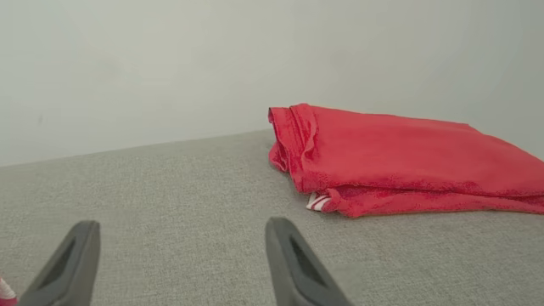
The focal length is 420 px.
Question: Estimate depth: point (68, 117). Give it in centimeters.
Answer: Depth: 57.8 centimeters.

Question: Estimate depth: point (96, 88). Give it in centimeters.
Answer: Depth: 57.6 centimeters.

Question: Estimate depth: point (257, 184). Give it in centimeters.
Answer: Depth: 36.6 centimeters.

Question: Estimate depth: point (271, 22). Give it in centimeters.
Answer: Depth: 61.2 centimeters.

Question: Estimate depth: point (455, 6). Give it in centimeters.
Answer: Depth: 67.8 centimeters.

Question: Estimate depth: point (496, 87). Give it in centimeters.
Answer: Depth: 75.2 centimeters.

